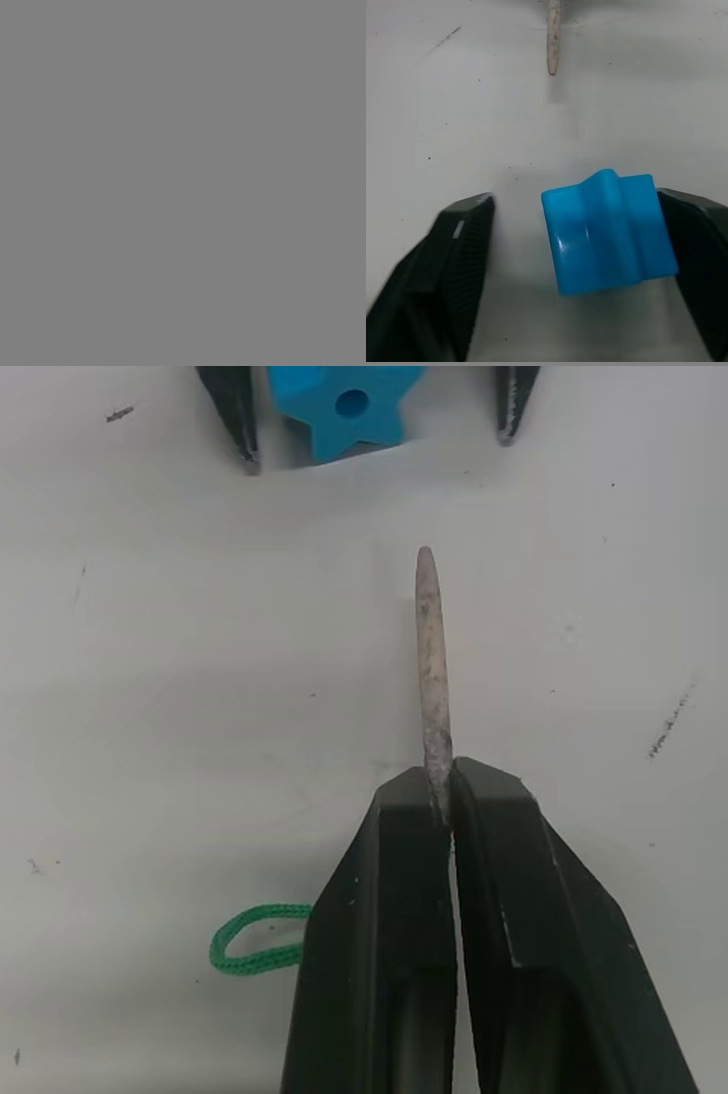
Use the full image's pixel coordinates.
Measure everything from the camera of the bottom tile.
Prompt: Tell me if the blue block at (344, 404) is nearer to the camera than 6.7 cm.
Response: nope

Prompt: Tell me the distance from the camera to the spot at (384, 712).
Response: approximately 12.0 cm

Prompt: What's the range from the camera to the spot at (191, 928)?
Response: approximately 11.0 cm

